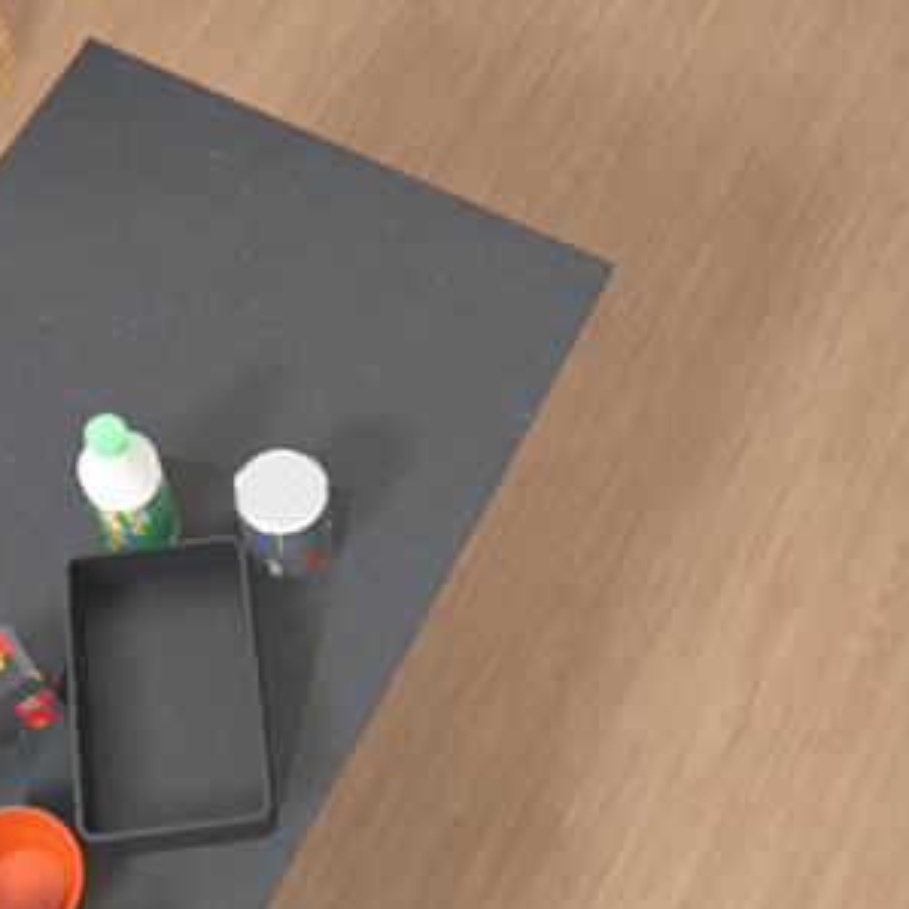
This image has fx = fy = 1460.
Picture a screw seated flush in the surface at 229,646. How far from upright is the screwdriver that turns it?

Around 0 degrees

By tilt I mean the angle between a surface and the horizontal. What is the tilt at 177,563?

Around 88 degrees

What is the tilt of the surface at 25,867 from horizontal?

Around 2 degrees

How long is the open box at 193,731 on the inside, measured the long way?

Around 226 mm

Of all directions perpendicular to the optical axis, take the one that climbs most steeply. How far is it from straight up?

Around 64 degrees

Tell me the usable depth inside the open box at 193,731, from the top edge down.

Around 67 mm

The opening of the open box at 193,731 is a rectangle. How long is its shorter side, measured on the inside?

Around 139 mm

